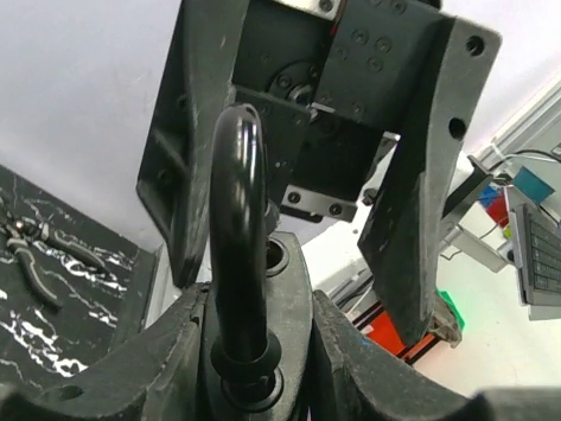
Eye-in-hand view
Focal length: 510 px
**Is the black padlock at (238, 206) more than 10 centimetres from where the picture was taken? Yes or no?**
no

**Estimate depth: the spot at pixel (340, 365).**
8.5 centimetres

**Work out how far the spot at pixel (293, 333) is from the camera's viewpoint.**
11.2 centimetres

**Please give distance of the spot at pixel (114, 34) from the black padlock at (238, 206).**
65.4 centimetres

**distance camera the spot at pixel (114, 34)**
66.3 centimetres

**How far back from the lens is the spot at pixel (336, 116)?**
22.0 centimetres

